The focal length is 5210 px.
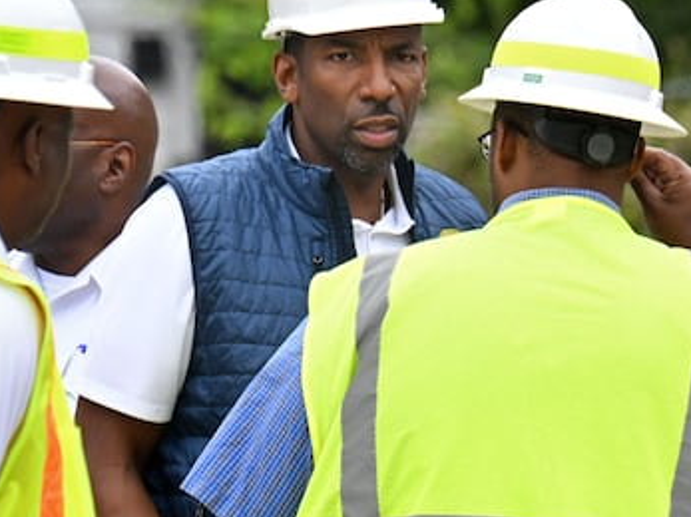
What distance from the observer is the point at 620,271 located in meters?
8.46

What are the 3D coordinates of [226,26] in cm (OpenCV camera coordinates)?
(-96, -186, 4176)

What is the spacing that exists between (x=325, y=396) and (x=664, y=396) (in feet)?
1.80

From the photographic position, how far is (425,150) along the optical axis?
32779 millimetres

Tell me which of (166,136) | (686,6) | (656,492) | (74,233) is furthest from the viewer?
(166,136)

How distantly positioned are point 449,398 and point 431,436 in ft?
0.25

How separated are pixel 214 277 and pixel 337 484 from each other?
88.9 inches

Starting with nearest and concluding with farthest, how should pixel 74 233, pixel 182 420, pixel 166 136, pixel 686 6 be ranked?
pixel 182 420
pixel 74 233
pixel 686 6
pixel 166 136

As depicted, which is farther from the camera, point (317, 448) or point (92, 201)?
point (92, 201)

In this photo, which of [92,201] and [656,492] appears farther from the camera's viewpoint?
[92,201]

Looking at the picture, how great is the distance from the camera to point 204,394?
1050 cm

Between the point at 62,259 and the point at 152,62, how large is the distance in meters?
39.5

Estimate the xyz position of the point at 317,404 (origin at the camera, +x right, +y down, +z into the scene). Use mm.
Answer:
(-45, 235, 8368)

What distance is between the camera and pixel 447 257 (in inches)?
333

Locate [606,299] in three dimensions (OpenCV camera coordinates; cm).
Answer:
(42, 7, 835)

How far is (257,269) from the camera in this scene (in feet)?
34.7

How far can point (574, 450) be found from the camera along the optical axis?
810cm

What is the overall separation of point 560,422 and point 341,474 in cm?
38

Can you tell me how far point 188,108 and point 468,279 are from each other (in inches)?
1717

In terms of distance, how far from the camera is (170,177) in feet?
35.1

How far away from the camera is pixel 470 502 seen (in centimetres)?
808

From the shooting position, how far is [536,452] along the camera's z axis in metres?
8.08

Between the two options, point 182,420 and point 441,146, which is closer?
point 182,420
